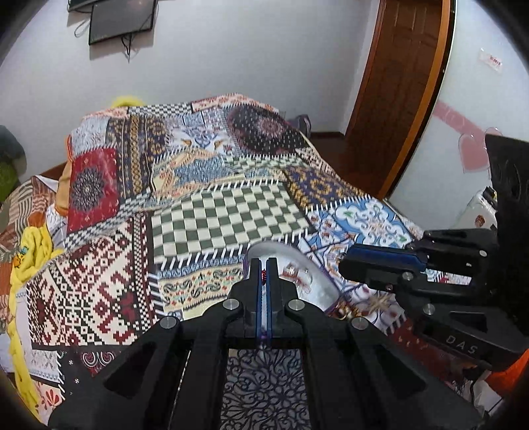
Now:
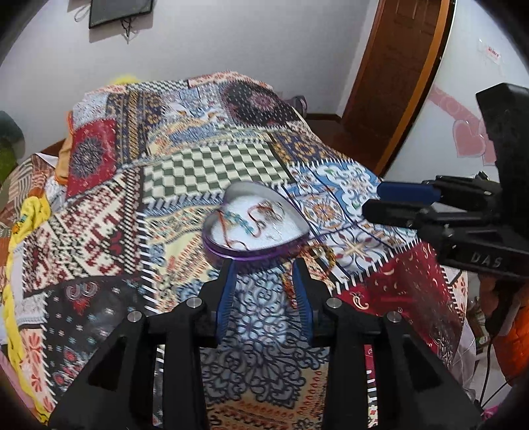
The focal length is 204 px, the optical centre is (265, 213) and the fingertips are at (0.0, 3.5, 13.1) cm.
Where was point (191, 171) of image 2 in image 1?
[204, 223]
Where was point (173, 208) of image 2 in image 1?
[188, 269]
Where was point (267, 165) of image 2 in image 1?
[285, 212]
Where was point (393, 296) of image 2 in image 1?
[416, 352]
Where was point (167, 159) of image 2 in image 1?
[176, 206]
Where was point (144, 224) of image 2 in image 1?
[158, 288]
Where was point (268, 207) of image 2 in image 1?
[294, 275]
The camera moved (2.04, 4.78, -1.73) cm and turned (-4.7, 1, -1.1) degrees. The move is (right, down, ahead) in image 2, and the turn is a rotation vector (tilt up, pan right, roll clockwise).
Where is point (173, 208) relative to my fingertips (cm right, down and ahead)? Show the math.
Same point in image 1: (188, 269)
Lens distortion: too large to triangulate
Estimated depth ≈ 22.2 cm
Right of the camera ≈ -10.9 cm
Down from the camera ≈ -0.5 cm
Offset = (right, down, depth) - fingertips = (-10.9, -0.5, 22.2) - (0.0, 3.5, 13.1) = (-10.9, -4.0, 9.1) cm
Between the fingers? no
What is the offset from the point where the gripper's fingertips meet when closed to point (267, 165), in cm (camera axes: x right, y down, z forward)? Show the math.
Same point in image 1: (285, 212)
Lens distortion: small
With the camera's turn undone = (285, 212) rotated by (4.7, -1, 1.1) degrees = (282, 196)
Disparity in y = 196 - 165 = 31 px
Pixels from centre = 196 - 213 = -17 px
Depth = (focal length × move down - pixels from centre × move ahead) / disparity = (204 × 4.78 - (-17) × (-1.73)) / 31 = (975.12 - 29.41) / 31 = 945.71 / 31 = 30.5 cm
Right of the camera = (x - centre x) × depth / focal length = (267 - 265) × 30.5 / 204 = 0.3 cm
Down from the camera = (y - centre y) × depth / focal length = (165 - 213) × 30.5 / 204 = -7.2 cm
Offset = (right, down, depth) - fingertips = (0.3, -7.2, 30.5) - (0.0, 3.5, 13.1) = (0.3, -10.7, 17.4) cm
Between the fingers? no
